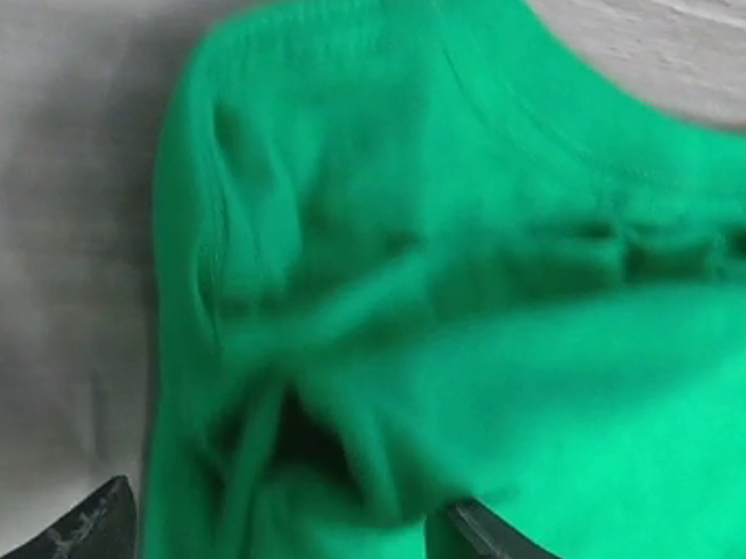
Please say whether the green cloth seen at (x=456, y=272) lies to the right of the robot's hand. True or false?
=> true
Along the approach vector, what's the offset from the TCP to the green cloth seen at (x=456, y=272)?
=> The approach-axis offset between the TCP and the green cloth seen at (x=456, y=272) is 5.9 cm.
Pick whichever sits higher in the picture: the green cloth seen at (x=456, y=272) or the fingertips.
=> The green cloth seen at (x=456, y=272) is higher in the picture.
